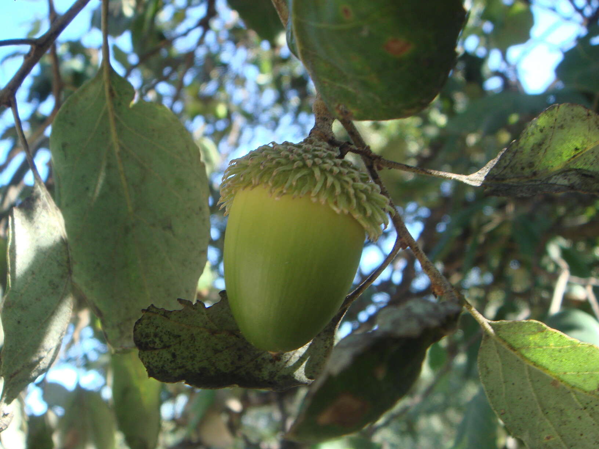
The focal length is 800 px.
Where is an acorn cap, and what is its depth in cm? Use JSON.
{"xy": [309, 180], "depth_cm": 11.7}
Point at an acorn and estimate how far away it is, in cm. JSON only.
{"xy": [294, 237], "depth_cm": 11.1}
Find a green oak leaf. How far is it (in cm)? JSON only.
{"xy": [129, 202], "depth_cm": 14.6}
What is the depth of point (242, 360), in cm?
11.9
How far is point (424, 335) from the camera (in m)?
0.096
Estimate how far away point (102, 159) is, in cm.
14.8
